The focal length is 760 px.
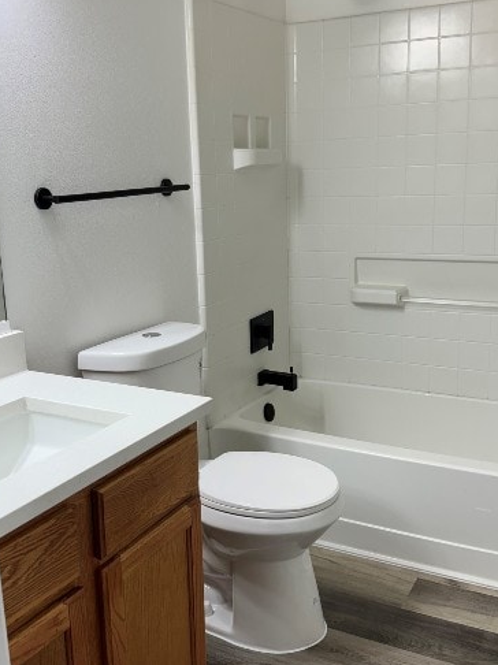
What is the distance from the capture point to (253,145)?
3.01 m

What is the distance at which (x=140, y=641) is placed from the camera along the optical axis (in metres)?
1.57

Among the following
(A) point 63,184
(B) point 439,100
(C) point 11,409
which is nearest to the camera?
(C) point 11,409

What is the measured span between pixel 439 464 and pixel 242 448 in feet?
2.39

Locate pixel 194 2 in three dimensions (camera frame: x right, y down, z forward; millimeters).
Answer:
(-179, -1095, 2525)

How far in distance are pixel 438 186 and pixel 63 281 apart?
1615mm

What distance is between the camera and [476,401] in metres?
3.10

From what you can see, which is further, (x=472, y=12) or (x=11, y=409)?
(x=472, y=12)

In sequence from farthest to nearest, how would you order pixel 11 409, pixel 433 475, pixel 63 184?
1. pixel 433 475
2. pixel 63 184
3. pixel 11 409

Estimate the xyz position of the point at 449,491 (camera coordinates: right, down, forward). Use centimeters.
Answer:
(65, 52, 249)

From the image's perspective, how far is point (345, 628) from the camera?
2.26 meters

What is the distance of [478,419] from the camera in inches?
122

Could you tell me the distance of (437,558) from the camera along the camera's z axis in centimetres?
254

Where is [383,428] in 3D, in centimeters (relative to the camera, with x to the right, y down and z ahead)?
(58, 42, 328)

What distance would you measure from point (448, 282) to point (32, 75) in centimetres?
183

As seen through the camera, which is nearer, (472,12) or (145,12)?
(145,12)

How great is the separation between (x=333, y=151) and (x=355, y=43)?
43cm

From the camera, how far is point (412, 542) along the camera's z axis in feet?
8.44

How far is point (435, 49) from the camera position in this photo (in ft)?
9.54

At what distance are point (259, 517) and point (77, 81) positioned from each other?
1289 millimetres

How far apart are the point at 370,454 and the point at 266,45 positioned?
1646 mm

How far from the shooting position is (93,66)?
7.09 feet

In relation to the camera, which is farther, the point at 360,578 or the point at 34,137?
the point at 360,578
